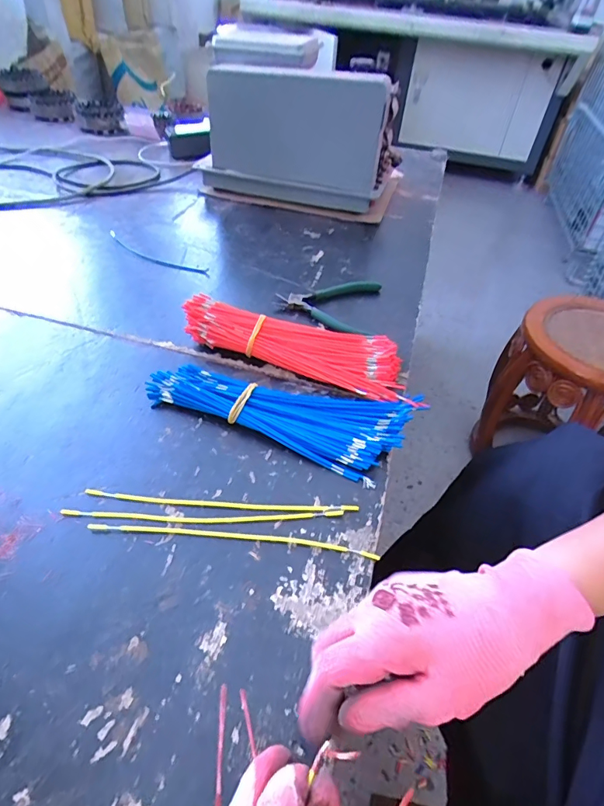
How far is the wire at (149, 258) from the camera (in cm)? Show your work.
Edges: (109, 234), (208, 275)
Actual size ≈ 16.3 cm
Size in the image = √((208 − 109)² + (275 − 234)²) = 107 px
Focal length ≈ 460 px
Distance from the camera = focal length × actual size ÷ size in the image = 460 × 16.3 ÷ 107 = 70.1 cm
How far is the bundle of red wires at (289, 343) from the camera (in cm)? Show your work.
Edges: (186, 323), (400, 373)
Actual size ≈ 24.6 cm
Size in the image = √((400 − 186)² + (373 − 323)²) = 220 px
Distance from the camera = focal length × actual size ÷ size in the image = 460 × 24.6 ÷ 220 = 51.4 cm
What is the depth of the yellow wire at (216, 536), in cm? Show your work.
Edges: (89, 523), (371, 553)
Actual size ≈ 22.6 cm
Size in the image = √((371 − 89)² + (553 − 523)²) = 284 px
Distance from the camera = focal length × actual size ÷ size in the image = 460 × 22.6 ÷ 284 = 36.6 cm
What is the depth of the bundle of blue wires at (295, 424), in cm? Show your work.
Edges: (147, 394), (403, 440)
Actual size ≈ 26.3 cm
Size in the image = √((403 − 147)² + (440 − 394)²) = 260 px
Distance from the camera = focal length × actual size ÷ size in the image = 460 × 26.3 ÷ 260 = 46.5 cm
